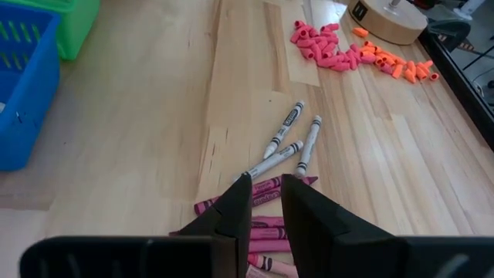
Should someone behind the camera, looking the same way, grab the blue basket at [29, 64] with their right or left hand if they want to reach across their body? Right.
If the blue basket at [29, 64] were dragged vertically to the bottom of the photo, would the bottom-left quarter contain it? Yes.
If the camera rolled a half turn around its lens axis, which side of the image would the green basket at [79, 22] be on, left or right? Right.
